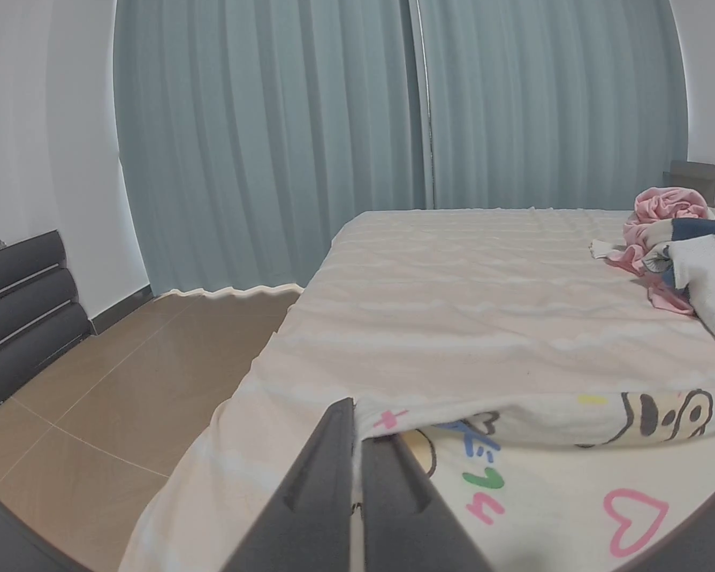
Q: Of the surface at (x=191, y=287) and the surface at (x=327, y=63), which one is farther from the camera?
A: the surface at (x=191, y=287)
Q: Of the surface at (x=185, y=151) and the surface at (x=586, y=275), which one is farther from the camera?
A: the surface at (x=185, y=151)
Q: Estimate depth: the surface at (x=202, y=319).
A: ~48.4 inches
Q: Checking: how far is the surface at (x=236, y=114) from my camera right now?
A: ~42.8 inches
